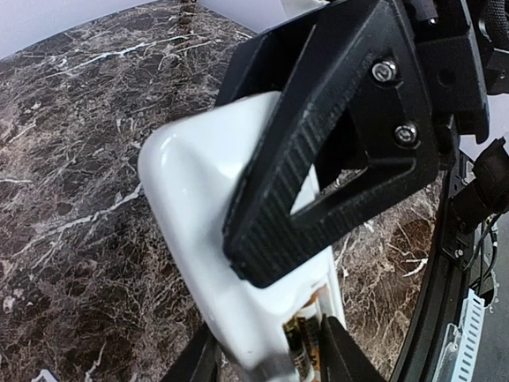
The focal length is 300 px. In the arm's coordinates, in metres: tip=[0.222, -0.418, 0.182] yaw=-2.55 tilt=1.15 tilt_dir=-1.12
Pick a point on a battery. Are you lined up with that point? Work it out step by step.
Battery: at (300, 347)
Where the gripper would land if it went straight down: (270, 331)
Error right in the picture ≈ 0.009 m
Error up in the picture ≈ -0.006 m
Picture right, in the arm's axes = (cos(yaw), sin(yaw)) = (cos(-2.55), sin(-2.55)) = (-0.830, -0.558)
Picture up, in the arm's axes = (-sin(yaw), cos(yaw)) = (0.558, -0.830)
Move = error right × picture right + error up × picture up = 0.009 × (-0.830, -0.558) + (-0.006) × (0.558, -0.830) = (-0.011, 0.000) m
Target = tip + move = (0.222, -0.418) + (-0.011, 0.000) = (0.211, -0.418) m
Distance to move = √((-0.011)² + 0.000²) = 0.011 m
Lined up (within 0.02 m)? 0.011 < 0.02, so yes
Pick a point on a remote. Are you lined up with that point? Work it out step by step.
Remote: at (196, 214)
Where the gripper would land if it went straight down: (270, 331)
Error right in the picture ≈ -0.031 m
Error up in the picture ≈ 0.015 m
Picture right, in the arm's axes = (cos(yaw), sin(yaw)) = (cos(-2.55), sin(-2.55)) = (-0.830, -0.558)
Picture up, in the arm's axes = (-sin(yaw), cos(yaw)) = (0.558, -0.830)
Move = error right × picture right + error up × picture up = -0.031 × (-0.830, -0.558) + 0.015 × (0.558, -0.830) = (0.034, 0.005) m
Target = tip + move = (0.222, -0.418) + (0.034, 0.005) = (0.256, -0.413) m
Distance to move = √(0.034² + 0.005²) = 0.034 m
Lined up (within 0.02 m)? 0.034 ≥ 0.02, so no
